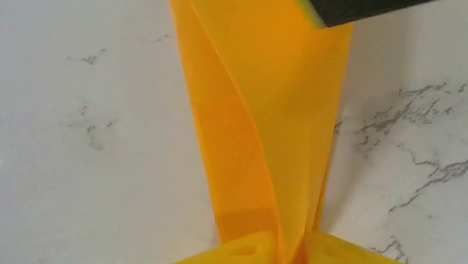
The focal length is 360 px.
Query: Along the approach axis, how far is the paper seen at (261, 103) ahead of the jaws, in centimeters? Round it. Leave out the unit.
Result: 2
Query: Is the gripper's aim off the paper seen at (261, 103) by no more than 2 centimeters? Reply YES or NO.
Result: NO
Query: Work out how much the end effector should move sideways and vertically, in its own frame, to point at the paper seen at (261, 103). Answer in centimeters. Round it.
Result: left by 1; up by 3
